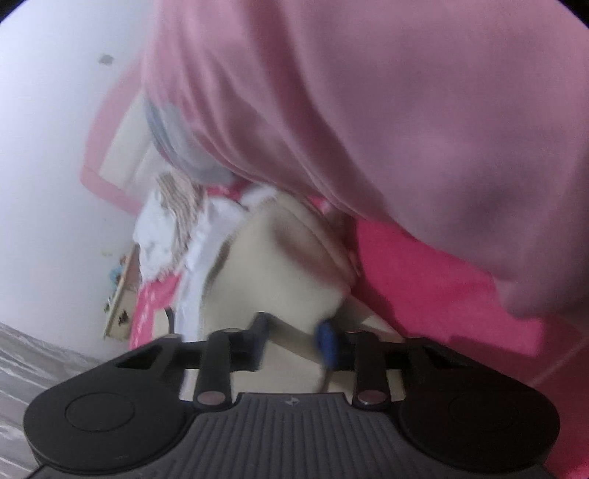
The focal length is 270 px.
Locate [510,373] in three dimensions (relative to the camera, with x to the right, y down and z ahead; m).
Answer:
(0.110, 0.063, 0.093)

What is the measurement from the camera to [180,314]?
439mm

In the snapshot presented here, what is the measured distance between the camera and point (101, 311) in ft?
4.76

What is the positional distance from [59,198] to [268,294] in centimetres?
178.0

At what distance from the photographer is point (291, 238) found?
0.16 m

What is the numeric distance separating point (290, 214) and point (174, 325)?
395 millimetres

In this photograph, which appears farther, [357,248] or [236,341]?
[357,248]

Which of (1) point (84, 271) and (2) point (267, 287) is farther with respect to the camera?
(1) point (84, 271)

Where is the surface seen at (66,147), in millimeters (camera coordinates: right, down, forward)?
(-1240, -553, 1042)

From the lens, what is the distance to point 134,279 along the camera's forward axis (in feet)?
4.15

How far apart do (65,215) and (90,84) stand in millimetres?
829

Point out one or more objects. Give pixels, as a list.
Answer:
- white wall (55,147)

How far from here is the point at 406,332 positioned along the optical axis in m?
0.15

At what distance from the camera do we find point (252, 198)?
0.41 meters

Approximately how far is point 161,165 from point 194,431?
140.9cm

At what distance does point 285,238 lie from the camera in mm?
157

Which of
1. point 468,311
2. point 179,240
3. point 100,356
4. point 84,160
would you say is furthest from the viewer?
point 100,356

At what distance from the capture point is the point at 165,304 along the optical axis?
60.4 centimetres
